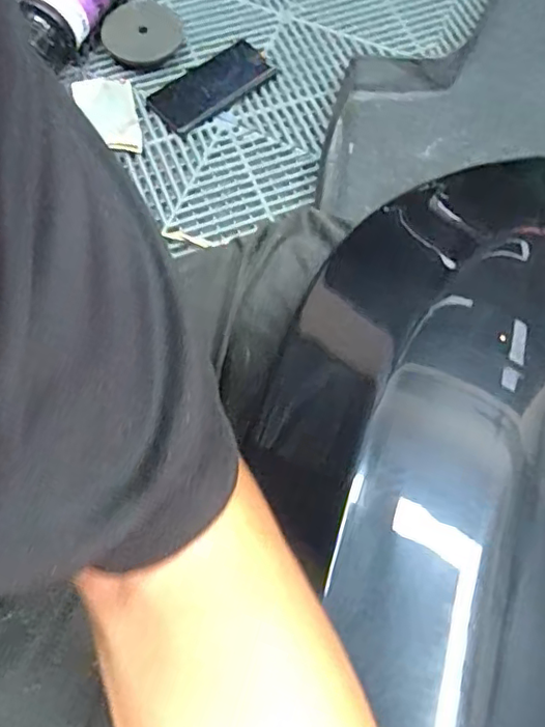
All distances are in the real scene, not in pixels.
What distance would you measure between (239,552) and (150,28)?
29.05 inches

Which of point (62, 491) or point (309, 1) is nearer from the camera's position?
point (62, 491)

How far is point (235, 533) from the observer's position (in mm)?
195

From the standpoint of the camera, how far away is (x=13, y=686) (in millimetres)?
359

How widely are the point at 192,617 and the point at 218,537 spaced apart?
0.023m

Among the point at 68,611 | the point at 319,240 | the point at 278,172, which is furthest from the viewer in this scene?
the point at 278,172

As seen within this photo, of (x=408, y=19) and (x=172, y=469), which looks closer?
(x=172, y=469)

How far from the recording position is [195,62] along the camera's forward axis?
74.2cm

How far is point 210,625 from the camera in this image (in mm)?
179

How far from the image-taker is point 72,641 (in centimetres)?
37.3

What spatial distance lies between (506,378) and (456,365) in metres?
0.053

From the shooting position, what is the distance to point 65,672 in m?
0.365

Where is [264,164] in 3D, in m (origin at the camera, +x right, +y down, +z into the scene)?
(-0.011, -0.232, 0.695)

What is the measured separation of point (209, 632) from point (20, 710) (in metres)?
0.250

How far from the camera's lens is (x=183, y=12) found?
30.02 inches

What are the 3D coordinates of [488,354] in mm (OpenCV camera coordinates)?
(201, -10, 594)

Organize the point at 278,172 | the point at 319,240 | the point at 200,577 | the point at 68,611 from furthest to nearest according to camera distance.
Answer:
the point at 278,172 > the point at 319,240 > the point at 68,611 > the point at 200,577

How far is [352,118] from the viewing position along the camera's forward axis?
2.409 feet

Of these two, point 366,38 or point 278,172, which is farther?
point 366,38

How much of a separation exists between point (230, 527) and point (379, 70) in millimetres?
704

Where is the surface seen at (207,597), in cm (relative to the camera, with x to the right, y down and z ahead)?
(-2.0, 6.8, 18.1)

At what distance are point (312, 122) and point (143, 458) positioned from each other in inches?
25.65

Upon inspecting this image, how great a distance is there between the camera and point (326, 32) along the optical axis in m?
0.775
